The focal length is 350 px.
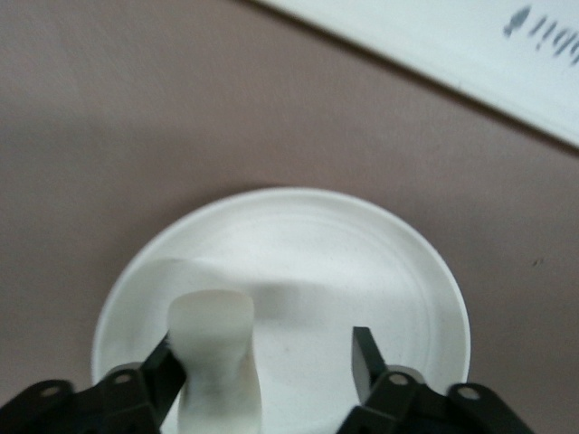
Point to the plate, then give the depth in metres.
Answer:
(361, 262), 0.192 metres

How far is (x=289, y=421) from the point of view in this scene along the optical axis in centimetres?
21.4

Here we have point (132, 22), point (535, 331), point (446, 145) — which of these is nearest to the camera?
point (132, 22)

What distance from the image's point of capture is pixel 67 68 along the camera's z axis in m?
0.164

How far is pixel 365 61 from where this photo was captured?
175mm

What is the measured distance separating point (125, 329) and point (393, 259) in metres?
0.144

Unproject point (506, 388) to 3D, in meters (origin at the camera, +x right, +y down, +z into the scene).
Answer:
(0.140, 0.110, 0.227)

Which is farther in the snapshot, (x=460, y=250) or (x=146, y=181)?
(x=460, y=250)

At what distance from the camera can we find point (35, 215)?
0.177 m

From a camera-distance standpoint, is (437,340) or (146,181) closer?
(146,181)

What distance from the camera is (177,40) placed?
0.542 feet

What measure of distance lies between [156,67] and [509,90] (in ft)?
0.588

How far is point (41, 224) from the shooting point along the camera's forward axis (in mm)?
178

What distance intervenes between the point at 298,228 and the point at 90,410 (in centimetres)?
11.5

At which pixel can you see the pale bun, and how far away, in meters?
(213, 363), 0.134 meters

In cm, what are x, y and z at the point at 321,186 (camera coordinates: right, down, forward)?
(1.6, -1.8, 18.7)

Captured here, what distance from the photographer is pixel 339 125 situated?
0.181 meters

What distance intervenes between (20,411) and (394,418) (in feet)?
0.337

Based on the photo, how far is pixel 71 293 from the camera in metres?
0.187
